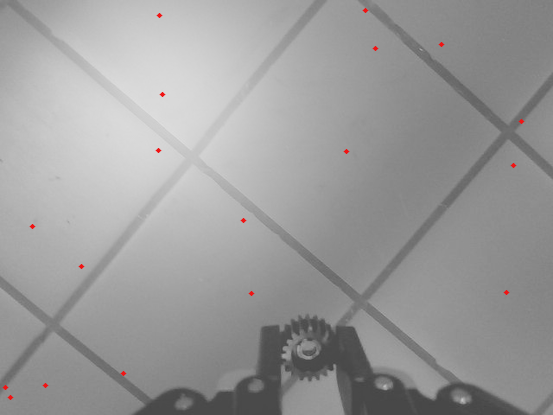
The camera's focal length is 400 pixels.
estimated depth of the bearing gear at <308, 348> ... 0.146 meters.
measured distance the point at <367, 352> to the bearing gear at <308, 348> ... 0.330 meters.
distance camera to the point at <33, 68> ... 0.417 meters.
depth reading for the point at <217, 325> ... 0.442 meters.
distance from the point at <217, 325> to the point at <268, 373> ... 0.334 meters.
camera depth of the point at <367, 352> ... 0.445 meters.
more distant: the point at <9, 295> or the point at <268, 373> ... The point at <9, 295>.
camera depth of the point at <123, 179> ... 0.428 meters.
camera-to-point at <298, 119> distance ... 0.423 meters.
